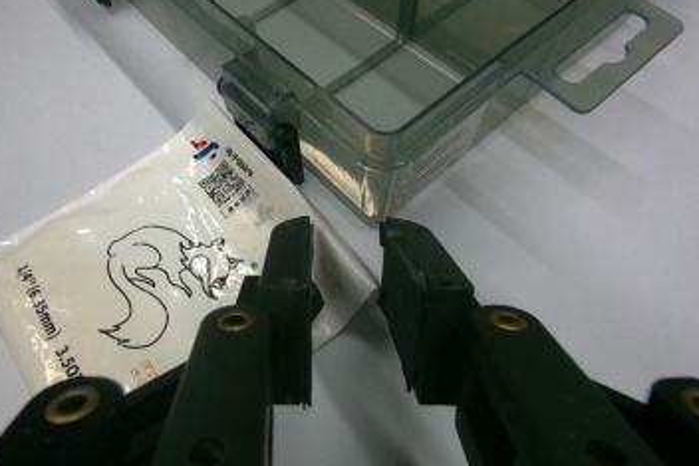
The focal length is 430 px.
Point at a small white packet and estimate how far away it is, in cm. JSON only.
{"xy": [102, 282], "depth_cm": 11.4}
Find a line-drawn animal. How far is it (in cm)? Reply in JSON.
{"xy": [157, 262], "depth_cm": 11.5}
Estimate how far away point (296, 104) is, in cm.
9.8
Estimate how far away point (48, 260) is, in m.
0.119
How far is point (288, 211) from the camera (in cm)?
11.6
